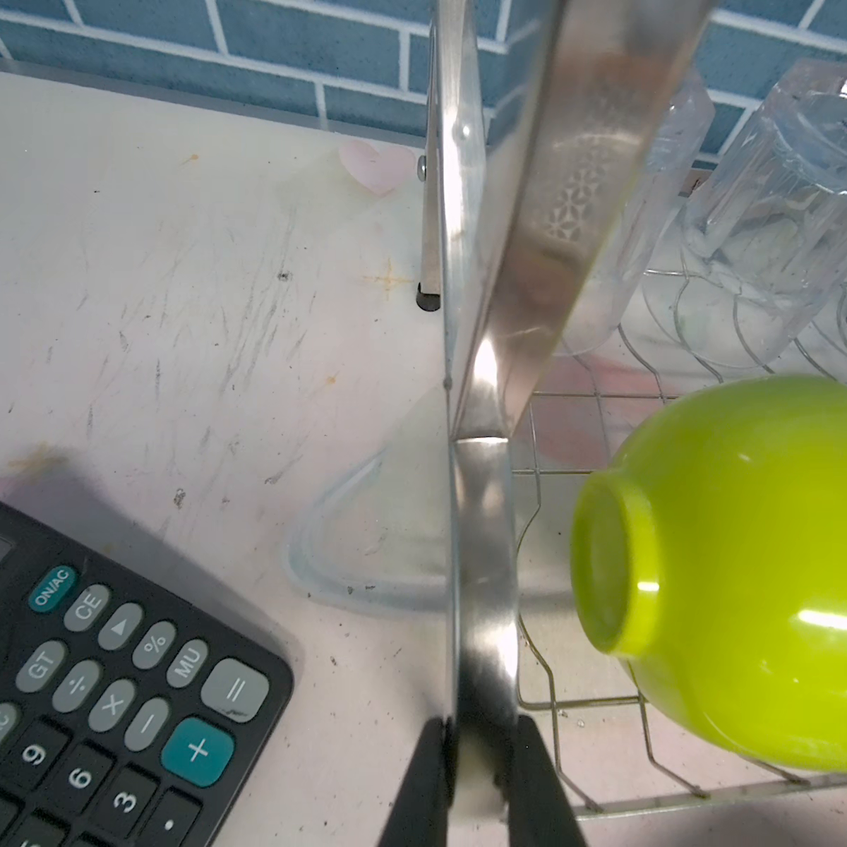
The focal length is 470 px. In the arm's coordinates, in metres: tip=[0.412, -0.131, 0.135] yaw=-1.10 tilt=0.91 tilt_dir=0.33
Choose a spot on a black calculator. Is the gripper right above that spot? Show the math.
Black calculator: pixel (44, 707)
Going straight down, the gripper lands at: (472, 739)
Offset right in the picture ≈ -0.136 m
Offset up in the picture ≈ 0.004 m
Picture right, in the arm's axes = (cos(yaw), sin(yaw)) = (cos(-1.10), sin(-1.10)) = (0.454, -0.891)
Picture up, in the arm's axes = (-sin(yaw), cos(yaw)) = (0.891, 0.454)
Move = offset right × picture right + offset up × picture up = -0.136 × (0.454, -0.891) + 0.004 × (0.891, 0.454) = (-0.058, 0.123) m
New position = tip + move = (0.412, -0.131) + (-0.058, 0.123) = (0.354, -0.008) m
Distance to move = √((-0.058)² + 0.123²) = 0.136 m
Lined up (within 0.02 m)? 0.136 ≥ 0.02, so no
